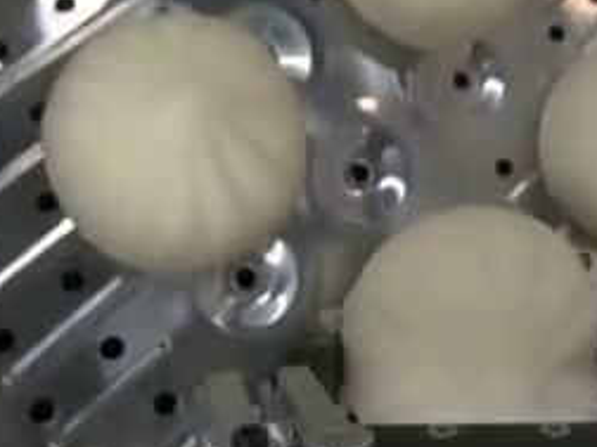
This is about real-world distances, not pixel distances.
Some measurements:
Compute the norm of the vector from the spot at pixel column 332, row 183 to the spot at pixel column 451, row 176. No need to be exact. Answer in a sentence.
=> The segment joining the spot at pixel column 332, row 183 and the spot at pixel column 451, row 176 has a length of 4 cm.
What depth would a depth sensor at the camera report for the spot at pixel column 155, row 436? No need to be exact. Answer in a sentence.
=> The z-distance from the camera to the spot at pixel column 155, row 436 is 25 cm.
Is the spot at pixel column 339, row 211 or is the spot at pixel column 124, row 230 the farther one from the camera? Answer in a sentence.
=> Of the spot at pixel column 339, row 211 and the spot at pixel column 124, row 230, the one sitting further away is the spot at pixel column 339, row 211.
how far away is the spot at pixel column 366, row 13 from the spot at pixel column 124, row 230
No need to be exact. Answer in a sentence.
=> Taking depth into account, the spot at pixel column 124, row 230 and the spot at pixel column 366, row 13 are 10 cm apart.
Judging from the image, how far is the spot at pixel column 155, row 436 from the spot at pixel column 339, row 211? No need to be exact. Answer in a sentence.
=> From the spot at pixel column 155, row 436 to the spot at pixel column 339, row 211 it is 9 cm.
the depth at the spot at pixel column 181, row 422? No need to be exact. Answer in a sentence.
=> In this image, the depth of the spot at pixel column 181, row 422 is roughly 25 cm.
What distance separates the spot at pixel column 366, row 13 from the camera? No need to be exact. Answer in a sentence.
=> Along the camera's viewing axis, the spot at pixel column 366, row 13 is 26 cm out.
